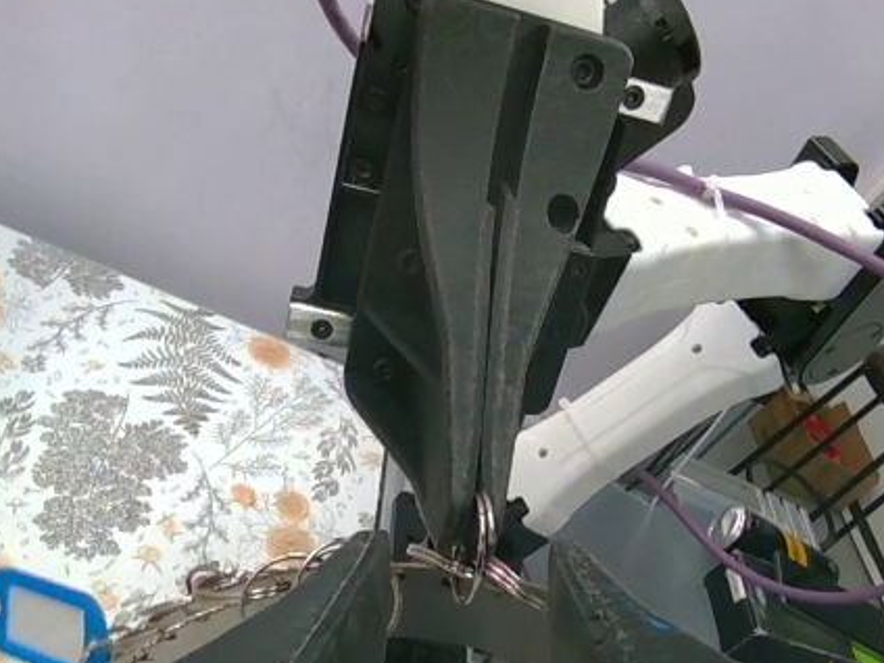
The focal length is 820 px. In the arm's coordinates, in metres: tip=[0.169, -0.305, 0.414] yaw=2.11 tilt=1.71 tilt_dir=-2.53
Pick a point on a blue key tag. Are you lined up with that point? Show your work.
Blue key tag: at (42, 622)
Where the gripper would land if it went straight down: below the image
Gap right in the image ≈ -0.095 m
Gap up in the image ≈ 0.204 m
Image right, in the arm's axes = (cos(yaw), sin(yaw)) = (cos(2.11), sin(2.11)) = (-0.513, 0.858)
Image up, in the arm's axes = (-sin(yaw), cos(yaw)) = (-0.858, -0.513)
Move = gap right × image right + gap up × image up = -0.095 × (-0.513, 0.858) + 0.204 × (-0.858, -0.513) = (-0.126, -0.186) m
New position = tip + move = (0.169, -0.305) + (-0.126, -0.186) = (0.043, -0.491) m
Distance to move = √((-0.126)² + (-0.186)²) = 0.225 m
Lined up (within 0.02 m)? 0.225 ≥ 0.02, so no
